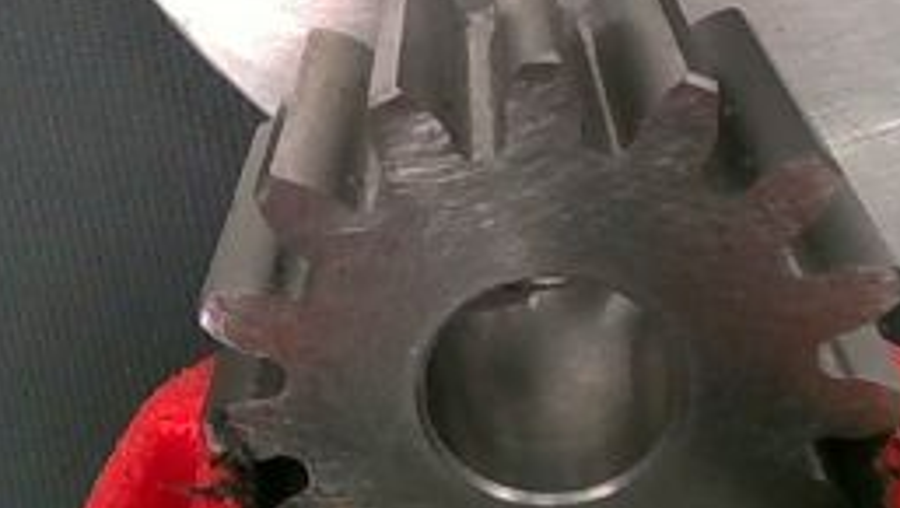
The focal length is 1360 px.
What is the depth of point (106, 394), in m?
0.145
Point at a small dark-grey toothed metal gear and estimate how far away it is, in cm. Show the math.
Pixel: (516, 401)
Opposite edges: (298, 465), (817, 140)
Size in pixels = √((817 − 298)² + (465 − 140)²) = 612 px
Physical size ≈ 3.5 cm
Distance from the camera = focal length × physical size / size in pixels = 1360 × 3.5 / 612 = 7.8 cm
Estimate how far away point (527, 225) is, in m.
0.075
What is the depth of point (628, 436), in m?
0.081
